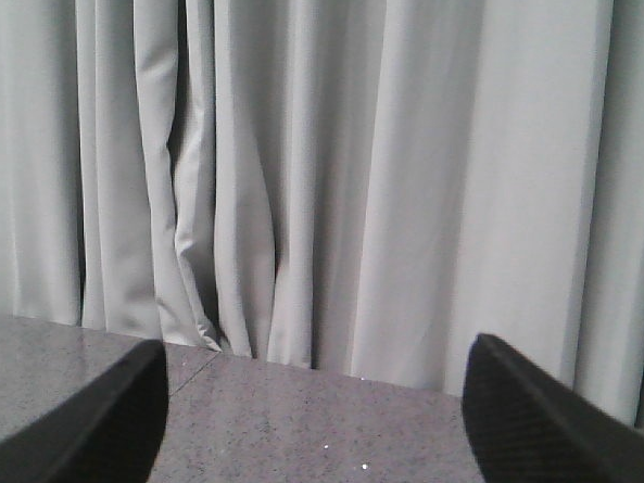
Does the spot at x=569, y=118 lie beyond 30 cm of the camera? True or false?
True
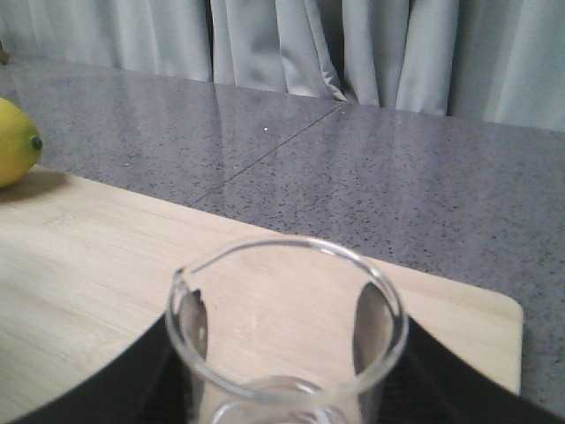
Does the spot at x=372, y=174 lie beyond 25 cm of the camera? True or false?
True
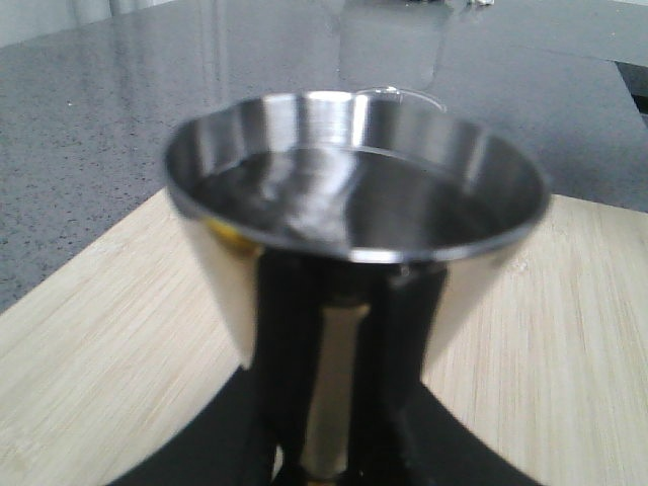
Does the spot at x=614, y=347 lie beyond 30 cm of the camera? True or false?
False
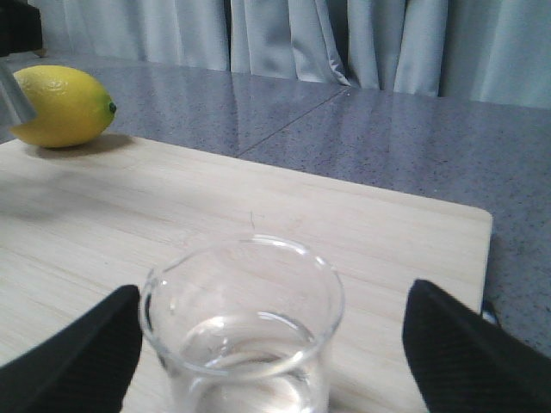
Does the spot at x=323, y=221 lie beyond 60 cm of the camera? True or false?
False
